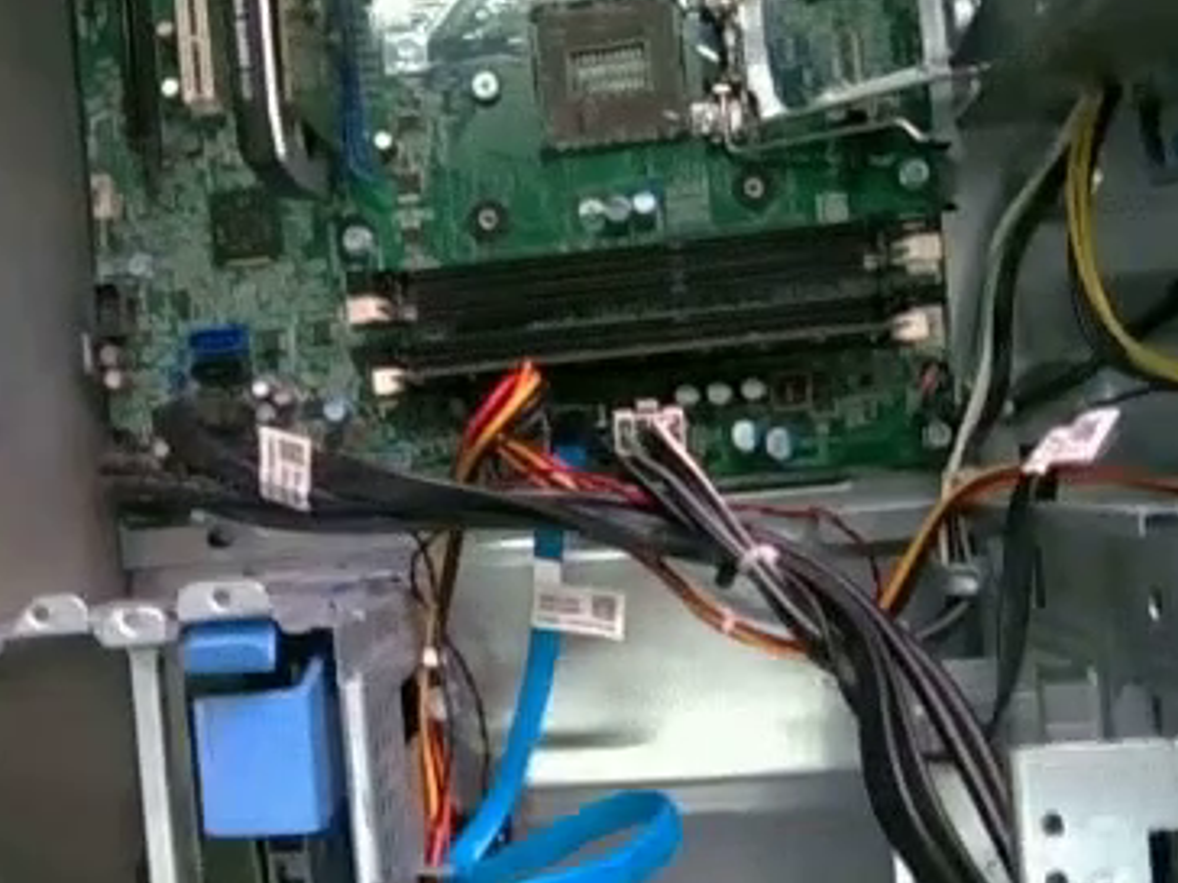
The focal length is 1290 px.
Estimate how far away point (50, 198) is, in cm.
36.4
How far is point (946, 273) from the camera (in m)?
0.356
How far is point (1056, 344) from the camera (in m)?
0.352
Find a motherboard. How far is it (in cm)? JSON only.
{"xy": [506, 43], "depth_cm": 36.7}
